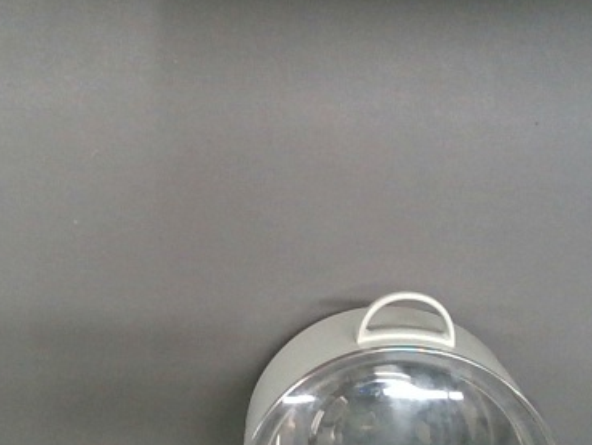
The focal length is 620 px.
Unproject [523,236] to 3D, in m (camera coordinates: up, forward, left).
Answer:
(-0.014, 0.569, -0.204)

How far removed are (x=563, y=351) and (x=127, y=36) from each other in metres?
0.487

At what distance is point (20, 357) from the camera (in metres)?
0.577

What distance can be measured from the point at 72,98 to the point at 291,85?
0.196m

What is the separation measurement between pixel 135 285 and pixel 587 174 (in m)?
0.419

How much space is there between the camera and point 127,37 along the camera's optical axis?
1.801ft

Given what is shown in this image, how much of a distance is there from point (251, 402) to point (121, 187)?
0.229 m

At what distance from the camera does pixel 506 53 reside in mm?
554

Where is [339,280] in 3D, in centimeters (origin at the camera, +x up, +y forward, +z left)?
(-5.3, 57.1, -3.9)

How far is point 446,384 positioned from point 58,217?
379 mm

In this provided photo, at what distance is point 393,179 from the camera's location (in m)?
0.563

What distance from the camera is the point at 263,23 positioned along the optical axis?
1.802ft

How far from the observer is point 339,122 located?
1.830ft

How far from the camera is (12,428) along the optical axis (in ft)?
1.915

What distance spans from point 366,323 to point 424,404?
15.0 centimetres

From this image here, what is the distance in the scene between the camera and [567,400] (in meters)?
0.584

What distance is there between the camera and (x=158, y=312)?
0.573m

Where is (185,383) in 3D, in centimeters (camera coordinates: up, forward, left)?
(-15.3, 58.0, 10.6)
